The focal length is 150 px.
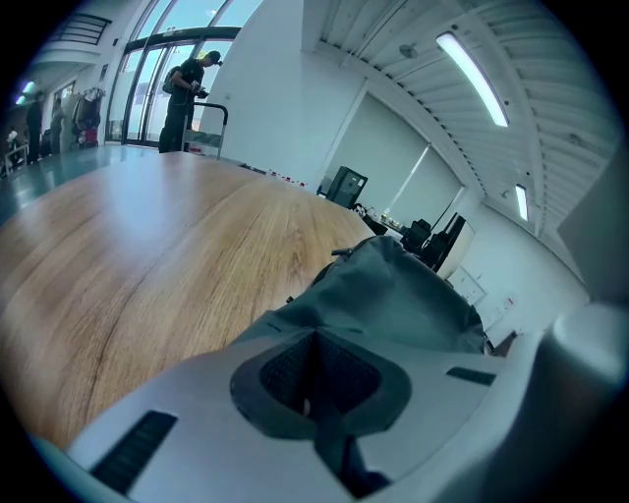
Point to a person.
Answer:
(188,83)

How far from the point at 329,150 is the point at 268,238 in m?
2.71

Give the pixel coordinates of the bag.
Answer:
[393,296]

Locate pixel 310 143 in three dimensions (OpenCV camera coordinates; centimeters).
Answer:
(-4.7, -186.3, 218.1)

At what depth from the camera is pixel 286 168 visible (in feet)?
7.84

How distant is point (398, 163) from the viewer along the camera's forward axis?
2.53m

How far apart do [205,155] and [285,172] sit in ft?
4.73

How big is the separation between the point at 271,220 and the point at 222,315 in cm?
22.9

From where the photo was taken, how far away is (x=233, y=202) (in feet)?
1.00

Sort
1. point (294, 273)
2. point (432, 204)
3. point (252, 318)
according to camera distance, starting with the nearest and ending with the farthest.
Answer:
point (252, 318) → point (294, 273) → point (432, 204)

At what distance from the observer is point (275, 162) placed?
2.31 m

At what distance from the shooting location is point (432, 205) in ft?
10.31

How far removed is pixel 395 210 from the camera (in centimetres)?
319.2

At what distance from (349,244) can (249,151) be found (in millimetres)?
2726

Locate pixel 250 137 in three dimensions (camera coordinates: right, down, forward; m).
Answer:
(-1.048, -1.952, 1.995)

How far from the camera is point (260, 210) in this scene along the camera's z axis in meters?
0.33

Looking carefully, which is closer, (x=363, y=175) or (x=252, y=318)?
(x=252, y=318)

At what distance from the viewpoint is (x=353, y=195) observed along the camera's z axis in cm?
223.6

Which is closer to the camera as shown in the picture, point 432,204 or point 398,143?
point 398,143
